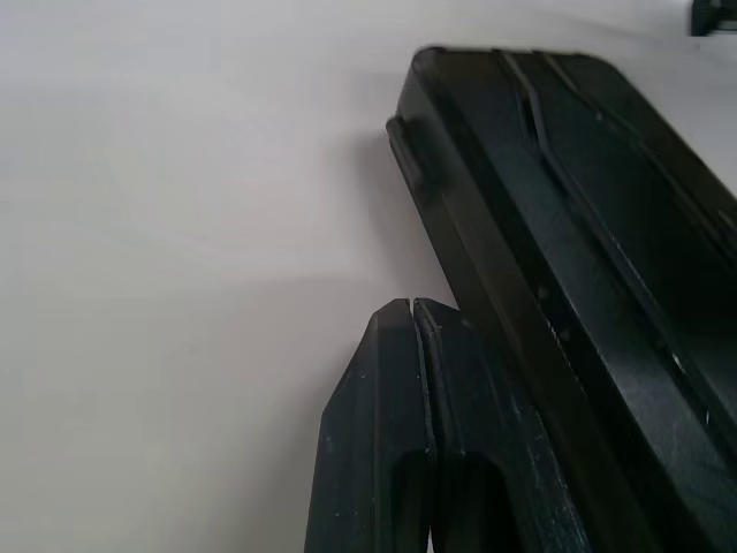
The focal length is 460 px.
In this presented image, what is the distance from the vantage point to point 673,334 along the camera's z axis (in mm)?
80

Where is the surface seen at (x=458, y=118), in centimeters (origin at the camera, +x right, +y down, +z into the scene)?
(2.2, -3.8, 10.9)

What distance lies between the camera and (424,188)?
0.380ft

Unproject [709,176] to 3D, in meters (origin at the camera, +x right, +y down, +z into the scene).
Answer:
(0.089, -0.026, 0.117)

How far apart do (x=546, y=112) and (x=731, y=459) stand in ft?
0.285

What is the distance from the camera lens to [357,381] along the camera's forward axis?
6.6 centimetres

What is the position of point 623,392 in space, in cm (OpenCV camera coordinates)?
(4.1, 1.8, 7.3)

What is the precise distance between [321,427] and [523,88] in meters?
0.104

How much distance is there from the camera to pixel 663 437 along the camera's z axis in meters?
0.068

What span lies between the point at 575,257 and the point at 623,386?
2.7cm

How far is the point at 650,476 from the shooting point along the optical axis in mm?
66

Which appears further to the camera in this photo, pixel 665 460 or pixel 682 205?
pixel 682 205

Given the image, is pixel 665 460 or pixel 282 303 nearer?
pixel 665 460

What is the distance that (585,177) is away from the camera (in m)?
0.105

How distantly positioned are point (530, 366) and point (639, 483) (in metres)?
0.024

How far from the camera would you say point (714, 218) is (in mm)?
105

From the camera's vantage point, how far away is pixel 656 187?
0.108 meters

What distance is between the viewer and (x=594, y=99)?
127 millimetres

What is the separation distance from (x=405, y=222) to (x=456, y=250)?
0.027 metres

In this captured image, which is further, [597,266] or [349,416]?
[597,266]

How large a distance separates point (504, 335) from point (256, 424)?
0.052 m
